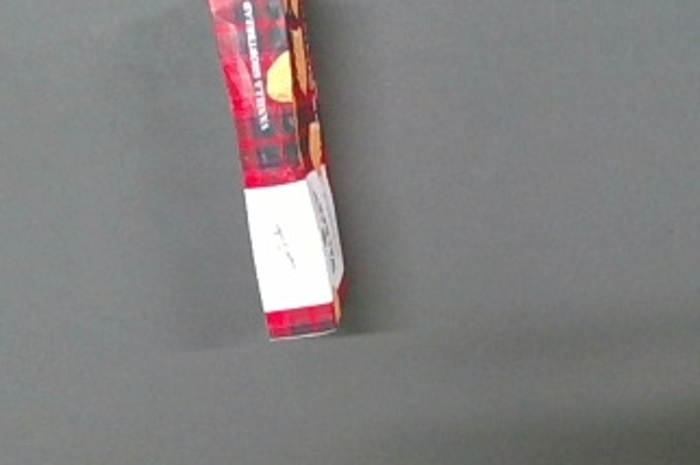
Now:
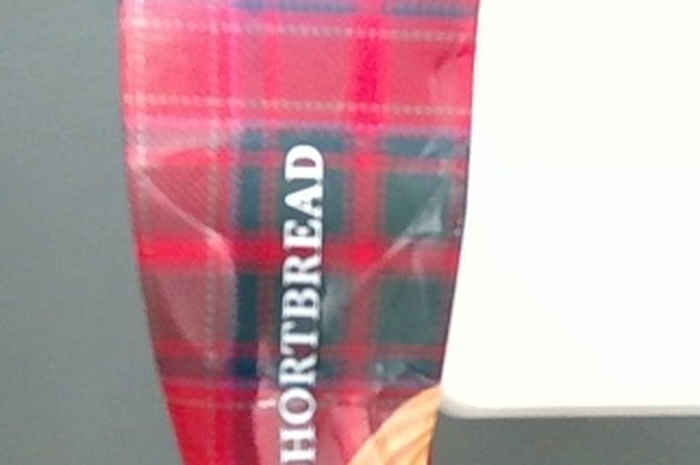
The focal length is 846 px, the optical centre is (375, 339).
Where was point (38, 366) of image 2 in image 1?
[440, 148]
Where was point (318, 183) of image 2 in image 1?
out of view
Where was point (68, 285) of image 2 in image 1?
[457, 69]
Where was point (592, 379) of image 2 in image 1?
out of view
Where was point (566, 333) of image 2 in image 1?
out of view
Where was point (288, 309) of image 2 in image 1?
out of view
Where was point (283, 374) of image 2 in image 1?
out of view
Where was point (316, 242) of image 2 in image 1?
out of view
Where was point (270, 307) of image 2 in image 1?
out of view
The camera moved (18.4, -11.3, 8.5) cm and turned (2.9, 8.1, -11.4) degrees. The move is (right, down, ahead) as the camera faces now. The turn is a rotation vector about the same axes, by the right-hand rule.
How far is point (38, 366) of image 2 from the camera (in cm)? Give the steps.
Match in image 1: (440, 148)
Lens distortion: small
Corrected for the turn = (440, 148) rotated by (-2.9, -8.1, 11.4) degrees = (353, 198)
Parallax in x = 353 - 38 = 315 px
Pixels from centre = 353 - 375 = -22 px
Depth = (focal length * move right - pixels from centre * move ahead) / parallax = (846 * 18.4 - (-22) * 8.5) / 315 = (15566.4 - (-187)) / 315 = 15753.4 / 315 = 50.0 cm
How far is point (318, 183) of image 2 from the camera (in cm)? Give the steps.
Match in image 1: out of view, so can't triangulate
Depth ≈ 9.6 cm
